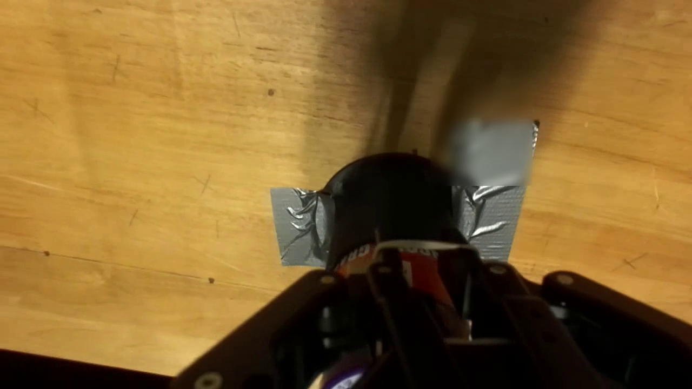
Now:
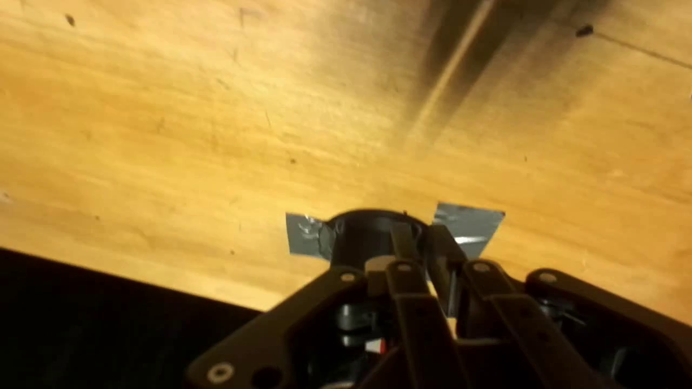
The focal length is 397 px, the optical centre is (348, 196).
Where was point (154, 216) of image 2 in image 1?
[115, 234]
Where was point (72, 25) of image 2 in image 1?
out of view
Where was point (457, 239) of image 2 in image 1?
[488, 187]
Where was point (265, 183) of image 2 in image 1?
[242, 141]
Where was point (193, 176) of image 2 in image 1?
[157, 148]
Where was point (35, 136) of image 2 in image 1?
out of view
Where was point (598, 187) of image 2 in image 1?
[643, 49]
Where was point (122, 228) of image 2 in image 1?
[78, 267]
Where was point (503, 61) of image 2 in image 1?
out of view
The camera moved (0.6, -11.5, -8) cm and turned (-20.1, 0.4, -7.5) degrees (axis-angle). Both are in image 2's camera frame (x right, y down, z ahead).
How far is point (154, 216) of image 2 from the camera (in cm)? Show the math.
In image 1: (115, 234)
Lens distortion: small
Without the rotation = (115, 234) rotated by (20.1, -0.4, 7.5) degrees = (107, 59)
Shift in y = 59 - 216 = -157 px
Pixels from centre = 59 - 196 = -137 px
Depth = (focal length * move down - pixels from centre * move ahead) / shift = (397 * (-11.5) - (-137) * (-8)) / (-157) = (-4565.5 - 1096) / (-157) = -5661.5 / (-157) = 36.1 cm
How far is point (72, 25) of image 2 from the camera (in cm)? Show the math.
In image 1: out of view, so can't triangulate
Depth ≈ 21.0 cm
